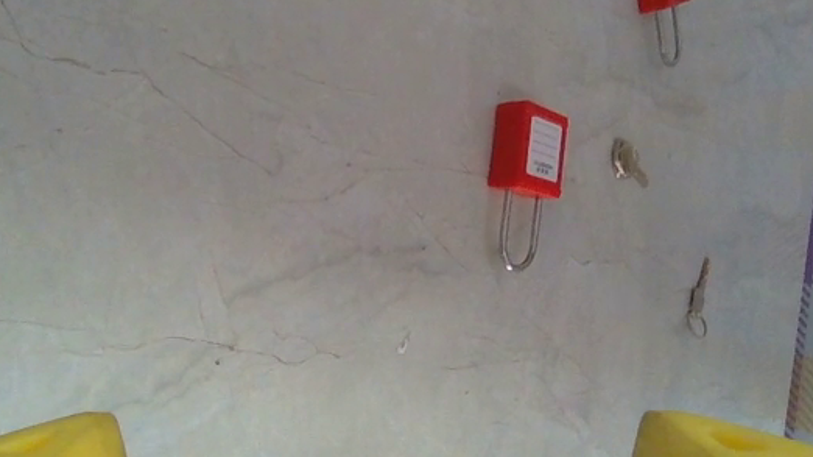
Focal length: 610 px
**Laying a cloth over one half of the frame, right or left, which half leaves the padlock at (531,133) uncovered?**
left

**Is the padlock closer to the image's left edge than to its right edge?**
no

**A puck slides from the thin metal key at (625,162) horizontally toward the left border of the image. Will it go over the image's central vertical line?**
yes

